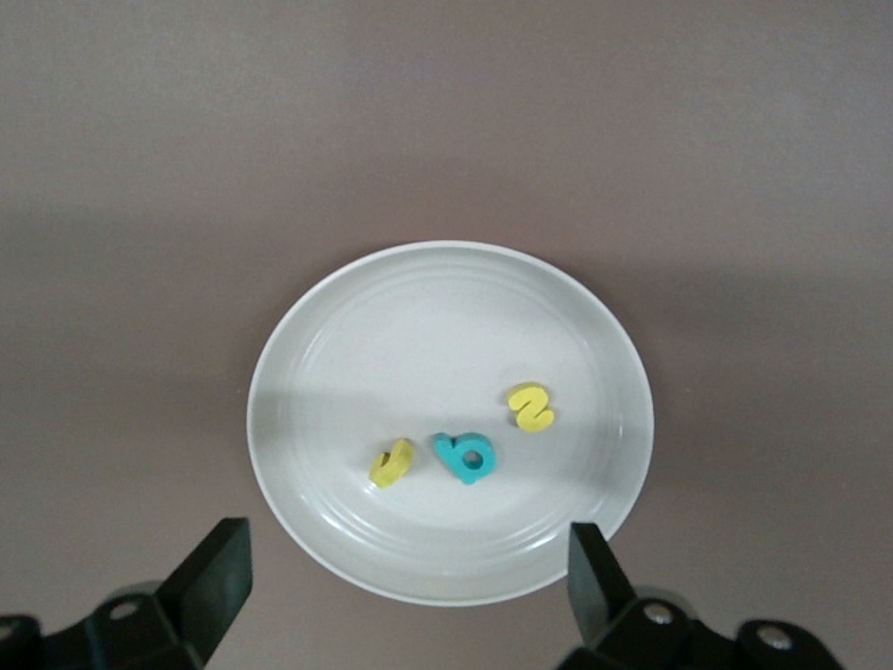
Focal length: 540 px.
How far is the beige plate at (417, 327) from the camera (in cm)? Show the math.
Physical span ≈ 19.7 cm
Edges: (247, 424), (653, 424)
Span in the image = 653 - 247 = 406 px
Distance from the camera = focal length · physical span / span in the image = 540 · 19.7 / 406 = 26.2 cm
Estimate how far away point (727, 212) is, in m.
0.250
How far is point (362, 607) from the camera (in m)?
0.324
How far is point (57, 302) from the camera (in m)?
0.274
